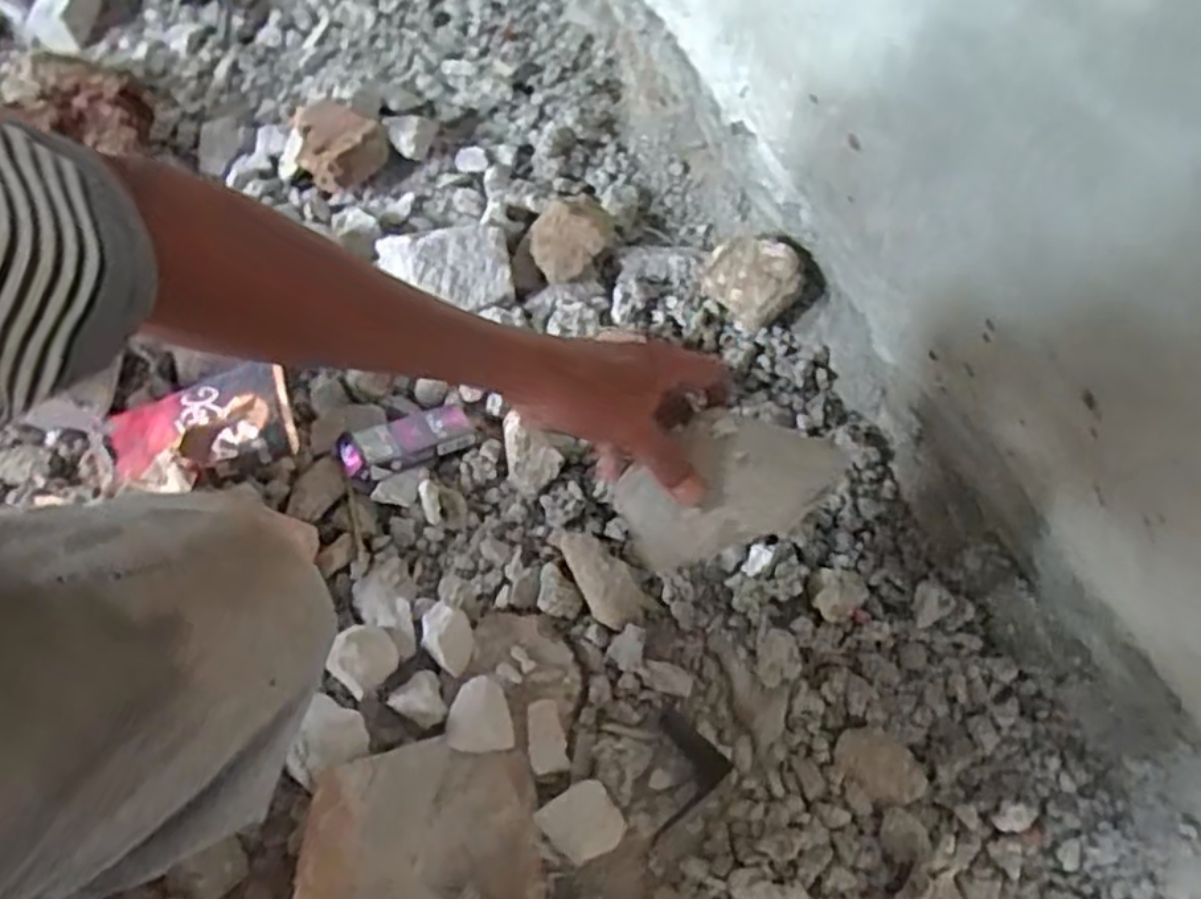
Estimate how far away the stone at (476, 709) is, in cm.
63.2
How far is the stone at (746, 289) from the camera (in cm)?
77.3
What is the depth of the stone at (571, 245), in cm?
81.6
